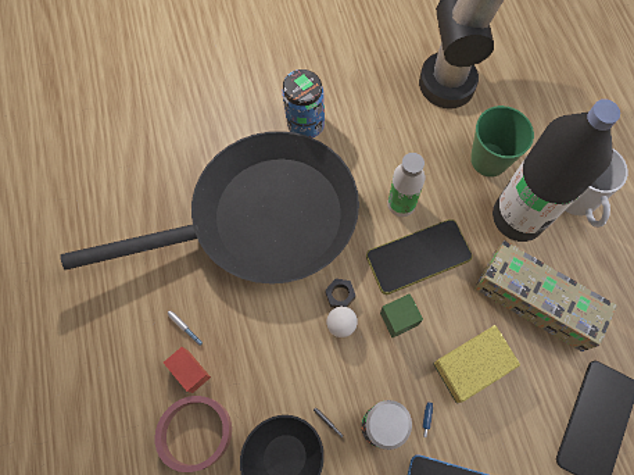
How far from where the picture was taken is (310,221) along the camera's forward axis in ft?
2.80

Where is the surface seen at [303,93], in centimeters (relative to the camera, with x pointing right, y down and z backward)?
(-1.9, -20.8, -80.5)

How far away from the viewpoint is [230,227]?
0.86 metres

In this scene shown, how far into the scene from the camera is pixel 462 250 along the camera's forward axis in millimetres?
826

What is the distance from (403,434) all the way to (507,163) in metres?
0.42

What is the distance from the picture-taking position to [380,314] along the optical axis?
0.81 metres

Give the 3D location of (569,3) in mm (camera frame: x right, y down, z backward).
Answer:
(479, -447, -987)

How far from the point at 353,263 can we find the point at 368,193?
11.7 centimetres

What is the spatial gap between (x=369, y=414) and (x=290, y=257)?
0.28 meters

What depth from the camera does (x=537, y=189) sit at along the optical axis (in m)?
0.68

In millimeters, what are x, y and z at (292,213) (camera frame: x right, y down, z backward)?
(-36, -38, -860)

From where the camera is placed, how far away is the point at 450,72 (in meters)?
0.86

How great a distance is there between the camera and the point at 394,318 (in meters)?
0.76

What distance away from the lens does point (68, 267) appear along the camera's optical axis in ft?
2.55

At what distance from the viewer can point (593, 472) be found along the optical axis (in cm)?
71.6

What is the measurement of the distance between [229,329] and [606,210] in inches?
22.55
